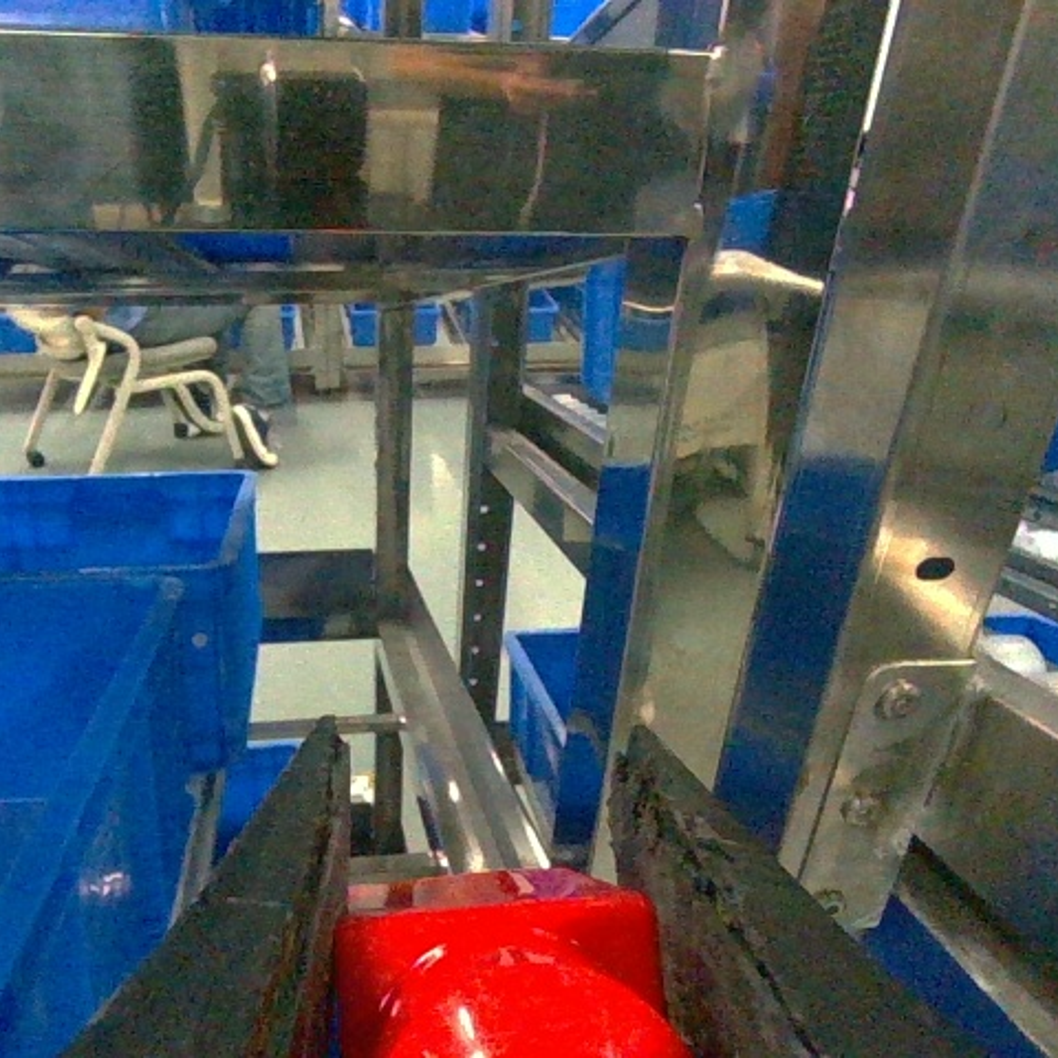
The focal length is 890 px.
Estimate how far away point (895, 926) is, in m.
0.338
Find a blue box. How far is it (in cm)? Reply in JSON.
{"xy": [181, 527], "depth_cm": 103.8}
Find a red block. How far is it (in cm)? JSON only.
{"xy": [501, 964], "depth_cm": 7.5}
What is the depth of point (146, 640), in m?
0.480
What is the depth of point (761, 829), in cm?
32.3
